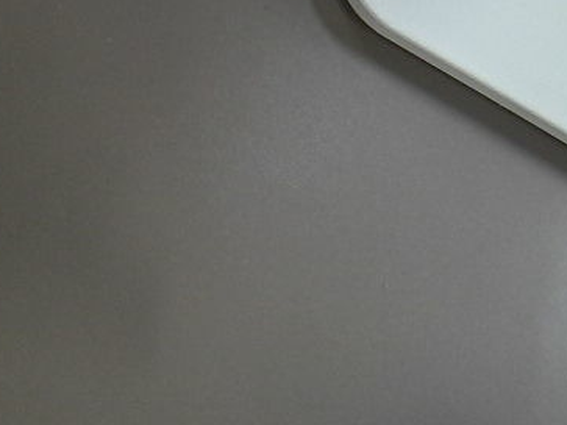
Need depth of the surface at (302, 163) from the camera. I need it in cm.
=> 28 centimeters.
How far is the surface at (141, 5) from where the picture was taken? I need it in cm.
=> 26 centimeters.
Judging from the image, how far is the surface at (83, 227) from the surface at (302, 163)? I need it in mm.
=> 89 millimeters.
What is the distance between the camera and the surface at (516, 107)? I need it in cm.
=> 33 centimeters.
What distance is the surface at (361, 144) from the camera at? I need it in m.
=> 0.30 meters.
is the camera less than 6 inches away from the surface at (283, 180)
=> No.
